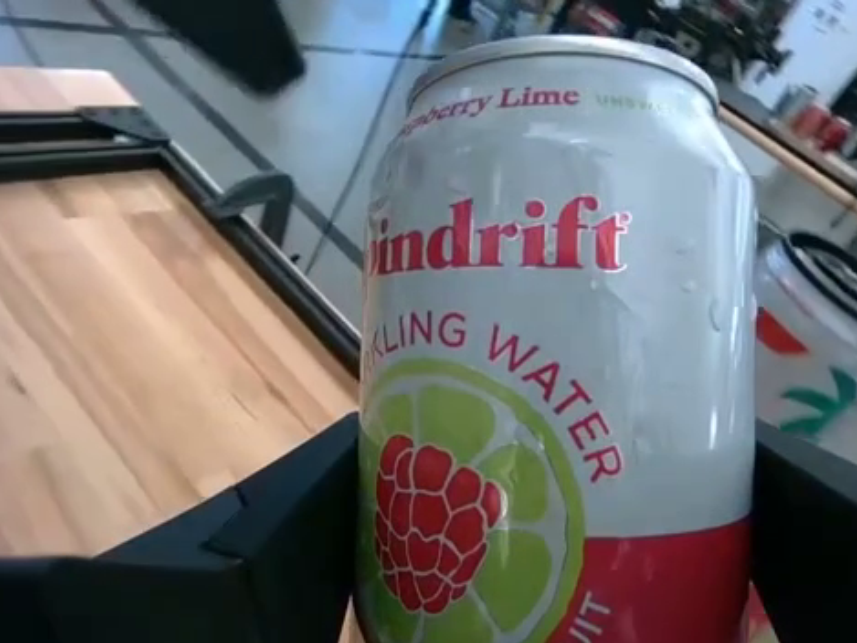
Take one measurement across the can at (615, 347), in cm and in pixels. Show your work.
True size ~ 5.8 cm
Endpoints: (365, 344), (754, 349)
Size in pixels = sqrt((754 - 365)**2 + (349 - 344)**2) = 389 px
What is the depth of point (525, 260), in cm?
7.7
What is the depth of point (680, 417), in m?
0.08
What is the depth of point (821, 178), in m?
2.10
